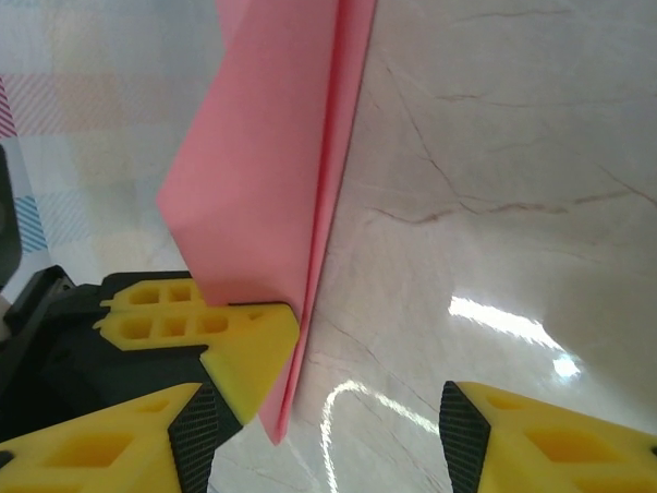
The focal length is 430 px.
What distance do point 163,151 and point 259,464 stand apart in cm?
18.5

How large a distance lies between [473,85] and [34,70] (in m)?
0.46

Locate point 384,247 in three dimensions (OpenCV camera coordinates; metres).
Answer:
(0.017, 0.000, 0.132)

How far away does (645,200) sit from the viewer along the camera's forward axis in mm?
80

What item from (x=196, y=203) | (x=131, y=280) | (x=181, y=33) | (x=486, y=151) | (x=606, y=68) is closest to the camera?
(x=606, y=68)

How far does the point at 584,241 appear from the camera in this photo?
9.0 centimetres

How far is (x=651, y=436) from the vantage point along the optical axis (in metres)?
0.07

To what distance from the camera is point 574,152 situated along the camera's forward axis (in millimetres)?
87

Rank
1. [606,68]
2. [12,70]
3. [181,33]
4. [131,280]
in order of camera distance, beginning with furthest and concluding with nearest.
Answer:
[12,70] > [181,33] > [131,280] > [606,68]

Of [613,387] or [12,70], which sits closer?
[613,387]

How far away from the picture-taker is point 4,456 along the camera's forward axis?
62 millimetres

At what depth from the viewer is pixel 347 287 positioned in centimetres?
15.0

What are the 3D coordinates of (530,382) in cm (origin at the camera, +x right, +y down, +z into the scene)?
(5.0, 3.4, 10.8)

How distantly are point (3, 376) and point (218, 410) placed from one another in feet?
0.20

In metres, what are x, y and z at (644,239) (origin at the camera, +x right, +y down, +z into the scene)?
(0.060, -0.001, 0.082)

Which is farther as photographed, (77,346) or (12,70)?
(12,70)

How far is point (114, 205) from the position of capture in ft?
1.06

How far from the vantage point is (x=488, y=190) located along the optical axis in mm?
102

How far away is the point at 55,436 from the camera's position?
0.07 meters

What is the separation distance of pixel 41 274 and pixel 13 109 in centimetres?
50.6

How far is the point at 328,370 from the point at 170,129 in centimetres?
14.5

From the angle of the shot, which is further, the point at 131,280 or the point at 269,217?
the point at 131,280

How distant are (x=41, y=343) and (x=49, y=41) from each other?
31.8 centimetres
